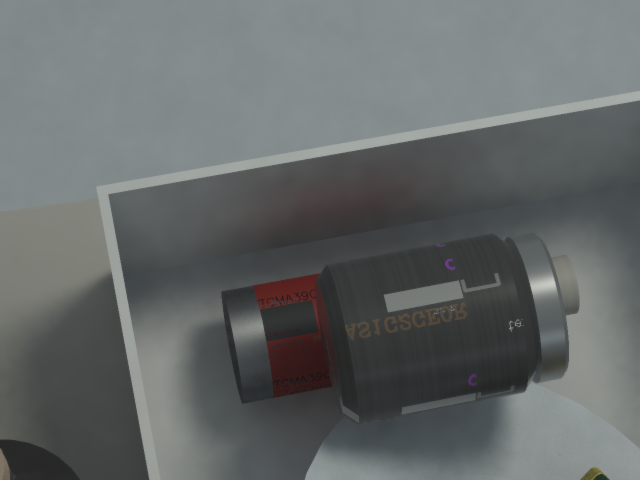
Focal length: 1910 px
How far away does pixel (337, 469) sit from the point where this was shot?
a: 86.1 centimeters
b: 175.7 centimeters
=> a
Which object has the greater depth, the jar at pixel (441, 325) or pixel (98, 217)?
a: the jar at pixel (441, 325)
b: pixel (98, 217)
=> b
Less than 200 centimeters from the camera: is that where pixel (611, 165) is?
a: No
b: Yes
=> b
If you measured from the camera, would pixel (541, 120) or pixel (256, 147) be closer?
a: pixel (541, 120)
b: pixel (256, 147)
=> a
